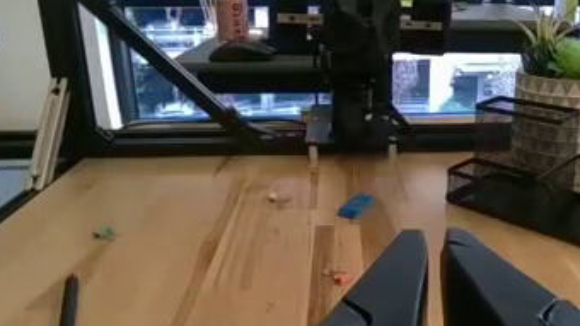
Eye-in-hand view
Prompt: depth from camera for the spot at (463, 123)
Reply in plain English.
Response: The spot at (463, 123) has a depth from the camera of 0.803m.

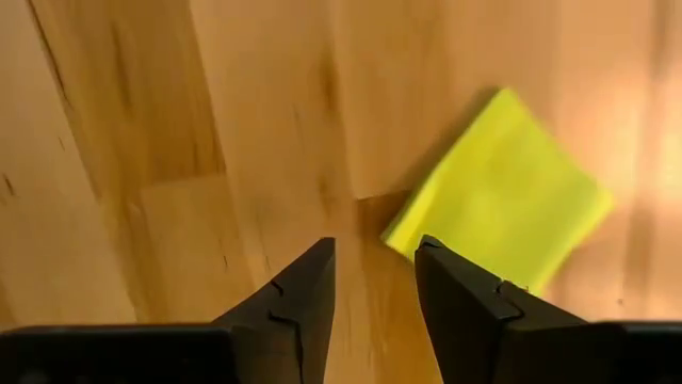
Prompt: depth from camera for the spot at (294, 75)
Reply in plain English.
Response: The spot at (294, 75) has a depth from the camera of 0.117m.

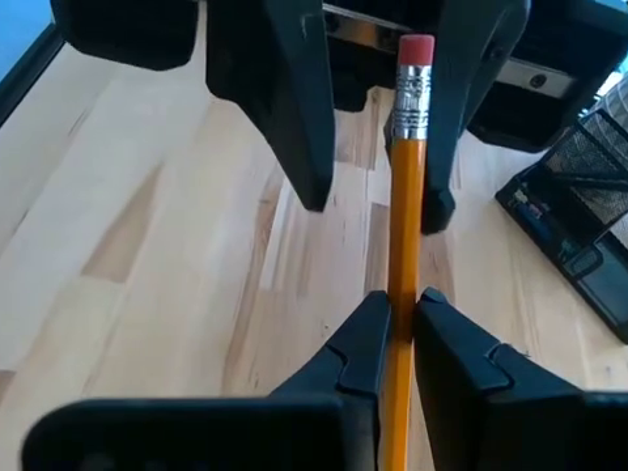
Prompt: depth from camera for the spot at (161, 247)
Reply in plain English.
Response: The spot at (161, 247) has a depth from the camera of 0.347m.

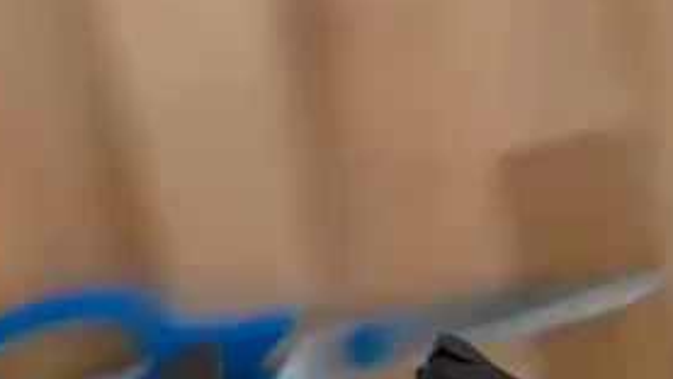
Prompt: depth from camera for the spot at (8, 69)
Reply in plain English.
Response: The spot at (8, 69) has a depth from the camera of 0.187m.

